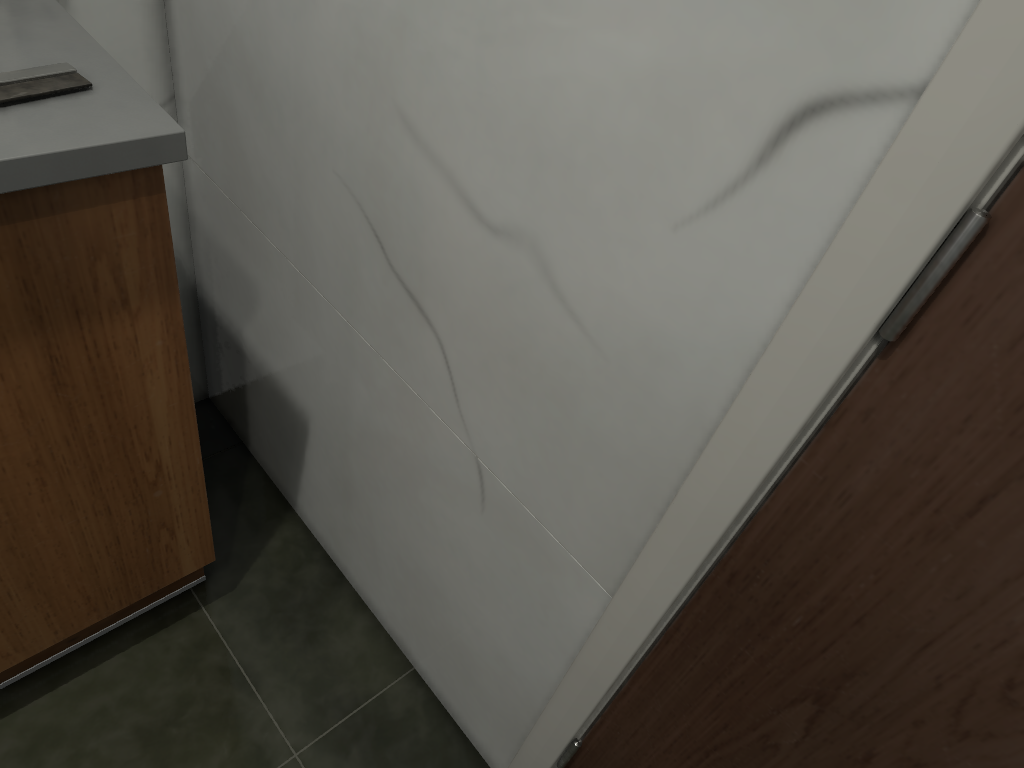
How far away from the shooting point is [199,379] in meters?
1.530

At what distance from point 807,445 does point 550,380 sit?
24.5 centimetres

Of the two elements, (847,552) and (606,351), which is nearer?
(847,552)

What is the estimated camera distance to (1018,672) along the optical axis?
474 mm

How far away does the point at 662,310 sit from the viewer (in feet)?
1.861

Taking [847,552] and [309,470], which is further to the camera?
[309,470]

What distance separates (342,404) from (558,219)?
0.574m

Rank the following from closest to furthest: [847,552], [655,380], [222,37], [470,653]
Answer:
[847,552], [655,380], [222,37], [470,653]

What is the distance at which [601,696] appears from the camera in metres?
0.841

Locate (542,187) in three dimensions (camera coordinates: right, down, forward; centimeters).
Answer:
(2.6, -16.7, 61.4)

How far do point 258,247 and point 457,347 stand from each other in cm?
46.9

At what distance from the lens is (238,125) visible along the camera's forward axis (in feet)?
3.258

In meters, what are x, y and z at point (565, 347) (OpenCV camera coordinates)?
(0.049, -0.034, 0.667)

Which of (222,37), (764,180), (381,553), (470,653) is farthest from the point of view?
(381,553)

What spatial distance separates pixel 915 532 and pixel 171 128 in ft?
2.227

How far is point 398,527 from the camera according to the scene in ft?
3.583

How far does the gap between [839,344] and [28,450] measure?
31.68 inches

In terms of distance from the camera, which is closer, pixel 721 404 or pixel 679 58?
pixel 679 58

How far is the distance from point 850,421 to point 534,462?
348 millimetres

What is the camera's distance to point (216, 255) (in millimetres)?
1235

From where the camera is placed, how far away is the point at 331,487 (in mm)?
1237

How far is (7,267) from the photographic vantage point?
643mm

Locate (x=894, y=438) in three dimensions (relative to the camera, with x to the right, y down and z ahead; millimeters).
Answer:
(252, 36, 478)
